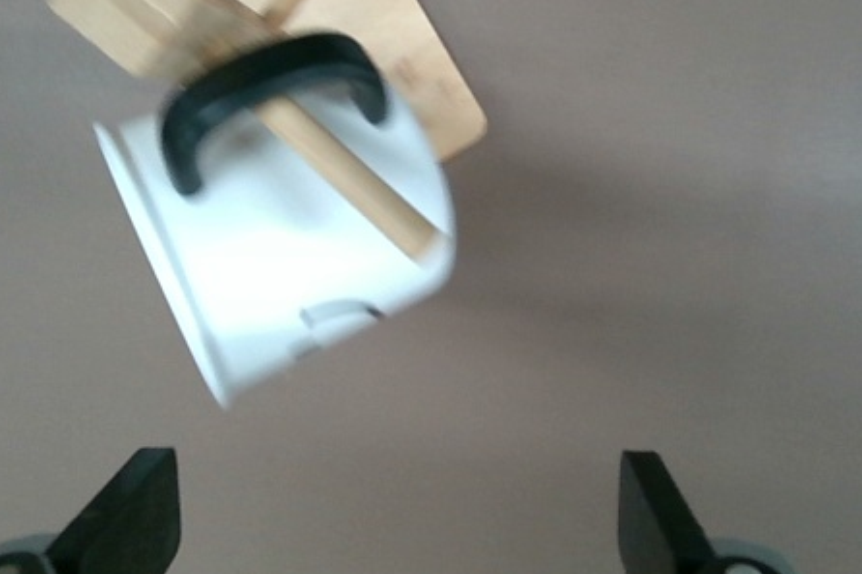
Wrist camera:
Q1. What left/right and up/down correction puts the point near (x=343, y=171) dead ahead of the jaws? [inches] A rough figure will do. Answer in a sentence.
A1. Move 1 inch to the left and 3 inches up.

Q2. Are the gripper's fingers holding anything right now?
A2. No, they're empty.

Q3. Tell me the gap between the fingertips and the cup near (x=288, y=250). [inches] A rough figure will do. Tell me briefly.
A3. roughly 3 inches

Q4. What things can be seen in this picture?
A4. A white cup-like container, a black curved handle, a wooden rod, a flat wooden piece and two dark gripper fingers are in view.

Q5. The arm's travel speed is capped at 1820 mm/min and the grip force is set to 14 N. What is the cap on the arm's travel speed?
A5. The arm's travel speed is capped at 1820 mm/min.

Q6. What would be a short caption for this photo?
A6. Robot gripper over a brownish-grey surface

